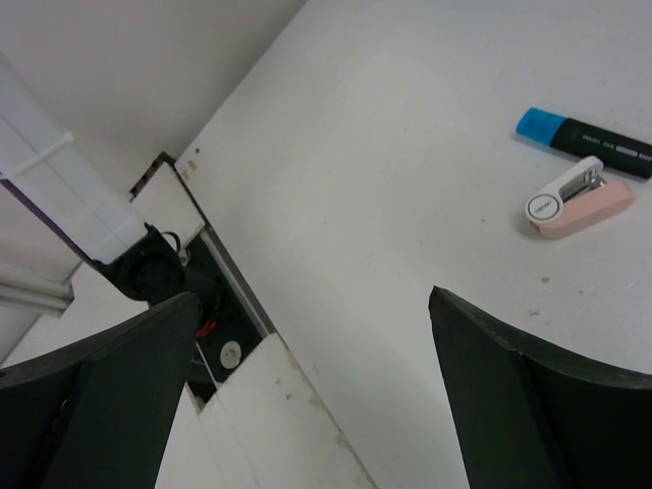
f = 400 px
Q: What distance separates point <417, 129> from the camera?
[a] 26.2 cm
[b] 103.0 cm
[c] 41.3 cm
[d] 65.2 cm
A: [c]
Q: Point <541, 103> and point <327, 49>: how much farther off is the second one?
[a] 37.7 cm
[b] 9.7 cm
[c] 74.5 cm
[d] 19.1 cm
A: [d]
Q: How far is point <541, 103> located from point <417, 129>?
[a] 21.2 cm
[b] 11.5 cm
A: [b]
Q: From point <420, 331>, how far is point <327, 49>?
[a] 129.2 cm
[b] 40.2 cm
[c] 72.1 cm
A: [b]
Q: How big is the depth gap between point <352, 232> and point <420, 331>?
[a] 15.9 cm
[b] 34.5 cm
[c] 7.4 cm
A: [c]
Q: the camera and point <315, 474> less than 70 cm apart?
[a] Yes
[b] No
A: [a]
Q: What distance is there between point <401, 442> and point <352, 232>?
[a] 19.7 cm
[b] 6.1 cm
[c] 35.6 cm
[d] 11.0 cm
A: [a]
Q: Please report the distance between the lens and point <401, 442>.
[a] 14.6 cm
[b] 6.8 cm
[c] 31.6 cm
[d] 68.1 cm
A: [c]
